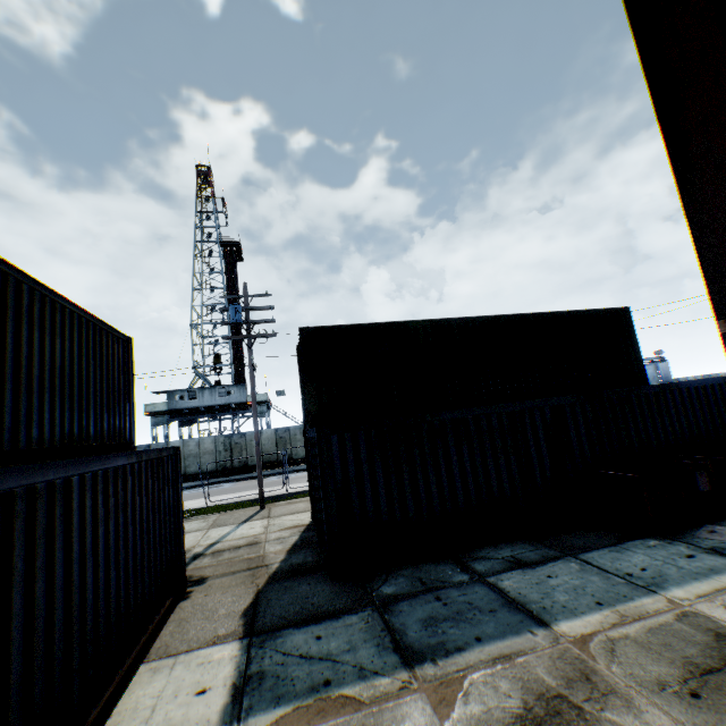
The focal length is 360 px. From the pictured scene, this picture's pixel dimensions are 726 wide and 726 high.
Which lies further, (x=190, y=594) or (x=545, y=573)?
(x=190, y=594)

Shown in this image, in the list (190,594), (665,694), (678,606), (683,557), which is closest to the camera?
(665,694)

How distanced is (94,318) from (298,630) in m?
7.39

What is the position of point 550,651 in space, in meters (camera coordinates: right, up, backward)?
(2.28, -3.50, -4.40)

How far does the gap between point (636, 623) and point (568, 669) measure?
1412 millimetres

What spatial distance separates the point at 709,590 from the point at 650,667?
2.28 m

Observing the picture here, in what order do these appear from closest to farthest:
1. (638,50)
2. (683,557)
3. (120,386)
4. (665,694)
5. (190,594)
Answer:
(638,50) < (665,694) < (683,557) < (190,594) < (120,386)

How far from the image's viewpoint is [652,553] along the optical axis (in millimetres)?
6641

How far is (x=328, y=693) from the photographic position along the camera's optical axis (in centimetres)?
418

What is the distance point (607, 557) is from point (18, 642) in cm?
834

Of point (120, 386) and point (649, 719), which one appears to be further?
point (120, 386)

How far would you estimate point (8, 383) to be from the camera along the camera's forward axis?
205 inches

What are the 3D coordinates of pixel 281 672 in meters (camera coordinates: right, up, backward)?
(-1.04, -3.97, -4.66)

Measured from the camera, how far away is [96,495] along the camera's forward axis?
453 cm

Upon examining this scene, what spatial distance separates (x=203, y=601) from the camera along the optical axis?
7.00 m

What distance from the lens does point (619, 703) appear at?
3549 mm

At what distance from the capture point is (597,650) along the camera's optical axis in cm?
432

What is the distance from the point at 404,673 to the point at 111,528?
163 inches

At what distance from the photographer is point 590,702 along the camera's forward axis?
3605 millimetres

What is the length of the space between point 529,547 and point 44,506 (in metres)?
8.13

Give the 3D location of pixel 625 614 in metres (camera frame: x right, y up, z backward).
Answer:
(3.58, -3.42, -4.95)

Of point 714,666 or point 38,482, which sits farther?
point 714,666

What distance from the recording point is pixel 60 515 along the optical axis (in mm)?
3762
